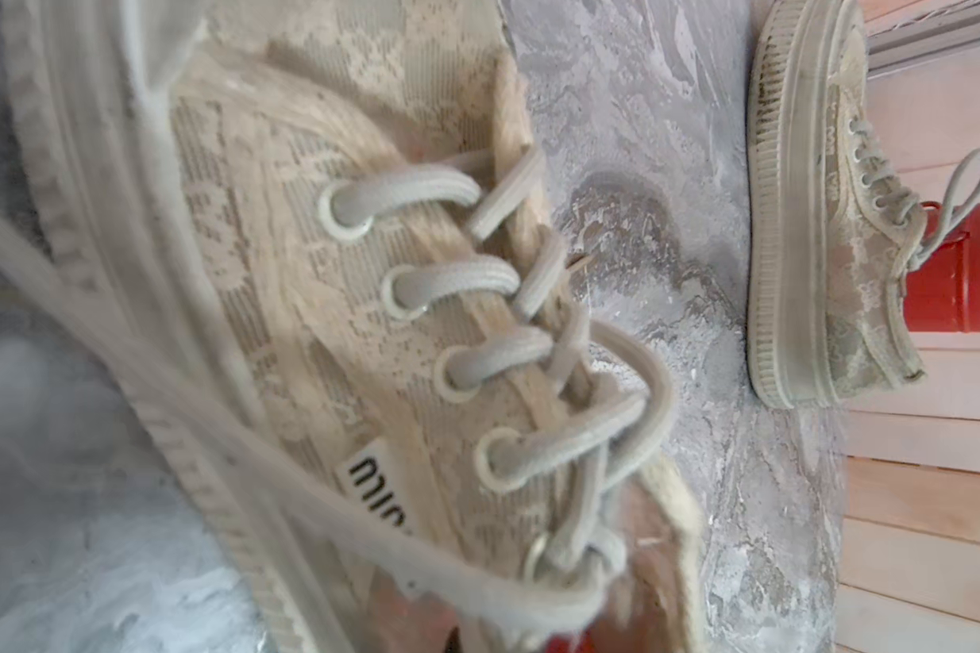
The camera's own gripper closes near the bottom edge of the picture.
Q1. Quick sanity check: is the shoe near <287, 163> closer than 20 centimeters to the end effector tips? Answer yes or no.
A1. yes

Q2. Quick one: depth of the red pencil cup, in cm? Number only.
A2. 37.7

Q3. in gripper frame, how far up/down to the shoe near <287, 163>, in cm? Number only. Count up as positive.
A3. 7.2

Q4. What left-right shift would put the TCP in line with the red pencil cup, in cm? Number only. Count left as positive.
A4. -32.7

